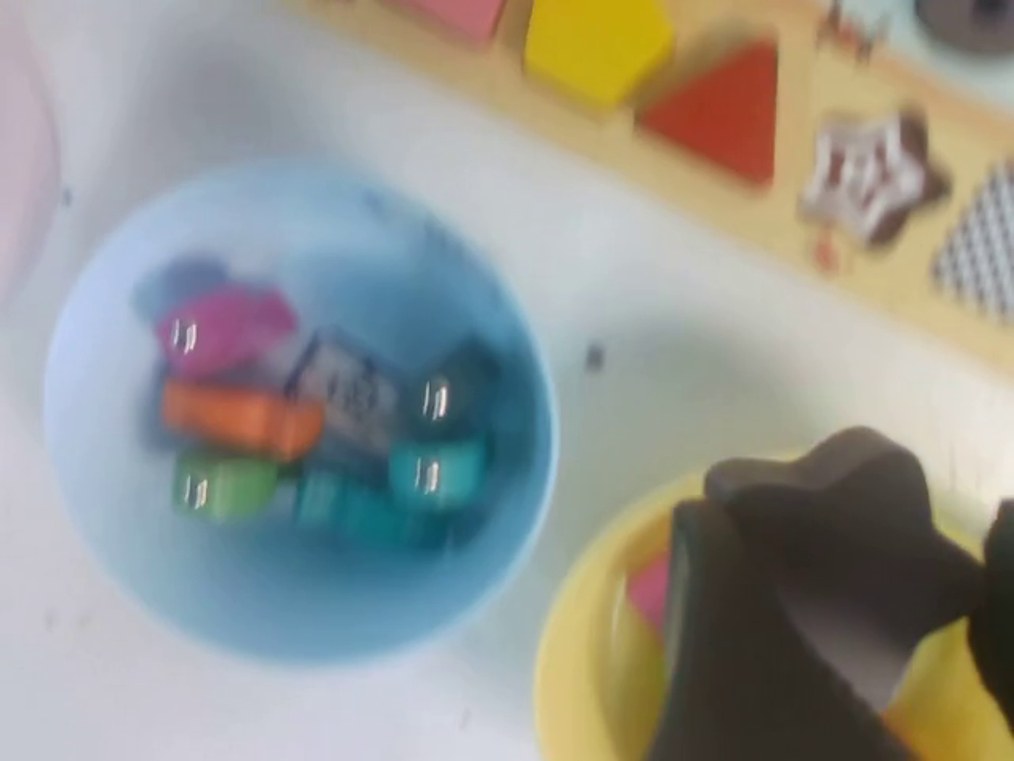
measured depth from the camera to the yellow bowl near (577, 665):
0.24m
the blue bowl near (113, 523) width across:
0.11m
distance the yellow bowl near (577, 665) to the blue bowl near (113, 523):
0.12m
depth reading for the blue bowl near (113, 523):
0.23m
